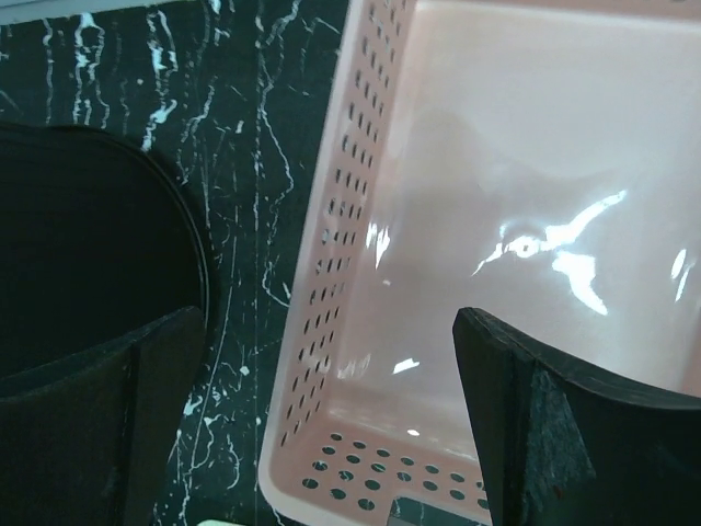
Prompt: Identify the one closer to the camera: pixel (529, 350) or pixel (165, 207).
Options: pixel (165, 207) | pixel (529, 350)
Response: pixel (529, 350)

Prompt: How far is pixel (165, 207) located from pixel (48, 23)?
Options: 18.4 cm | 4.5 cm | 7.2 cm | 11.5 cm
Response: 18.4 cm

Prompt: distance camera pixel (48, 23)
Options: 9.1 cm | 17.0 cm | 32.0 cm | 60.2 cm
Response: 32.0 cm

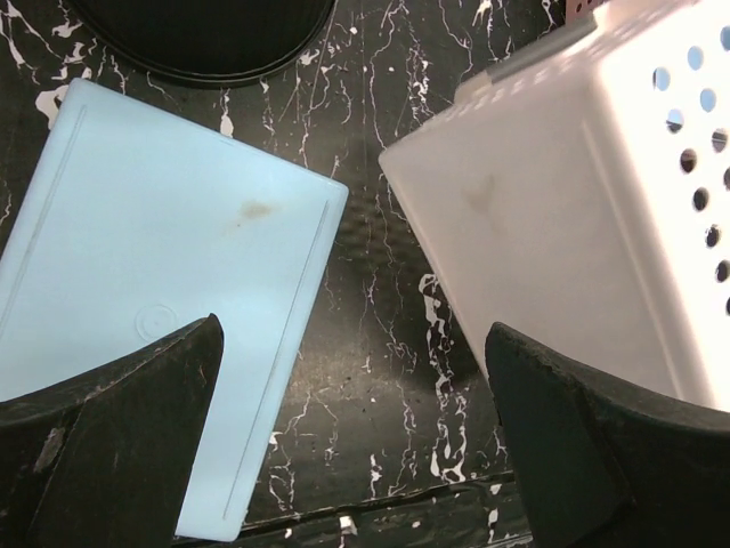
Prompt: Identify the one closer to the camera: pixel (161, 128) or pixel (424, 300).
Options: pixel (161, 128) | pixel (424, 300)
Response: pixel (161, 128)

Prompt: How far is pixel (227, 446) located from pixel (424, 300)?
Options: 22.6 cm | 10.7 cm | 5.1 cm
Response: 22.6 cm

Prompt: distance camera pixel (70, 340)
Options: 27.2 cm | 46.2 cm
Response: 27.2 cm

